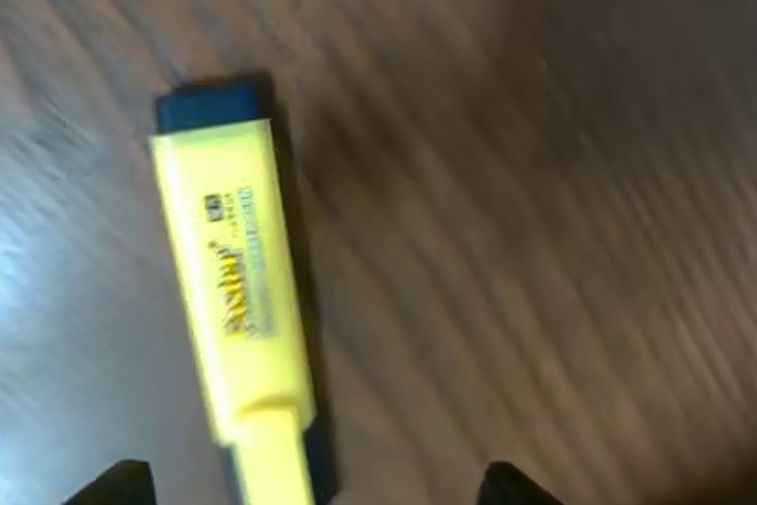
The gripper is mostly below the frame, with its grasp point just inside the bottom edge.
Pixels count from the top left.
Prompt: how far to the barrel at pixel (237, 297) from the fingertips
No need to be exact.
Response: 5 cm

